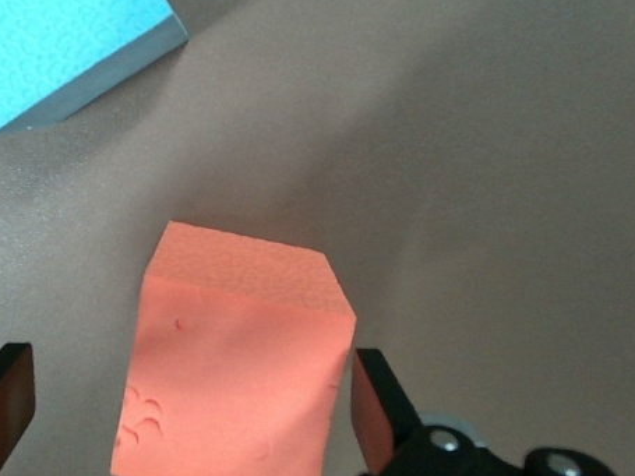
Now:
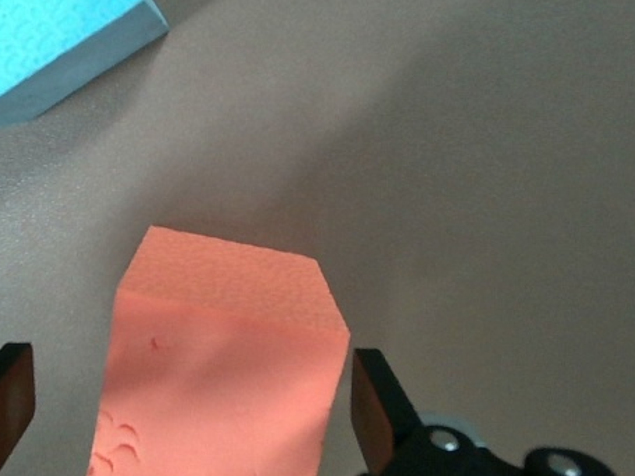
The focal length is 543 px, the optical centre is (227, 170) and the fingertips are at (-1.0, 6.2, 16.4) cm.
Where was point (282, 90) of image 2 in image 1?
[293, 95]
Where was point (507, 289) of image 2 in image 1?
[504, 283]
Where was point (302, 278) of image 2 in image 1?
[311, 269]
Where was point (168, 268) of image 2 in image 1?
[188, 258]
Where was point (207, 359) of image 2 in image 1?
[225, 339]
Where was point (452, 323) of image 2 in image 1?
[453, 314]
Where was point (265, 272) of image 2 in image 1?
[278, 264]
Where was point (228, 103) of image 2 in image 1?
[242, 107]
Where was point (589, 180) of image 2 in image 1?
[582, 181]
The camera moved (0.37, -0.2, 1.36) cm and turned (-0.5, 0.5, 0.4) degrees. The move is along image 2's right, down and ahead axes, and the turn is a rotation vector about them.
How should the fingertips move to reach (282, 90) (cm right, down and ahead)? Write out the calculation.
In image 1: (293, 95)
Lens distortion: small
With the camera's turn undone = (293, 95) rotated by (0.5, -0.5, -0.4) degrees = (288, 90)
Parallax in x = 288 - 282 = 6 px, too small to triangulate
Estimated depth ≈ 18.2 cm
Right of the camera = (x - centre x) * depth / focal length = (282 - 227) * 18.2 / 543 = 1.8 cm
Down from the camera = (y - centre y) * depth / focal length = (90 - 170) * 18.2 / 543 = -2.7 cm
From the fingertips = (right, down, depth) - fingertips = (1.8, -2.7, 18.2) - (-1.0, 6.2, 16.4) = (2.8, -8.9, 1.8) cm
Would closing now pinch that exact spot? no
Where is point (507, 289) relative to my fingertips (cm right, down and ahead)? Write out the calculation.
In image 1: (504, 283)
Lens distortion: small
With the camera's turn undone = (504, 283) rotated by (0.5, -0.5, -0.4) degrees = (498, 276)
Parallax in y = 276 - 289 = -13 px
Pixels from centre = 276 - 170 = 106 px
Depth = (focal length * move down - pixels from centre * move ahead) / parallax = (543 * (-0.2) - 106 * 1.36) / (-13) = (-108.6 - 144.16) / (-13) = -252.76 / (-13) = 19.4 cm
Right of the camera = (x - centre x) * depth / focal length = (507 - 227) * 19.4 / 543 = 10.0 cm
Down from the camera = (y - centre y) * depth / focal length = (289 - 170) * 19.4 / 543 = 4.3 cm
From the fingertips = (right, down, depth) - fingertips = (10.0, 4.3, 19.4) - (-1.0, 6.2, 16.4) = (11.0, -1.9, 3.0) cm
Would closing now pinch that exact spot? no
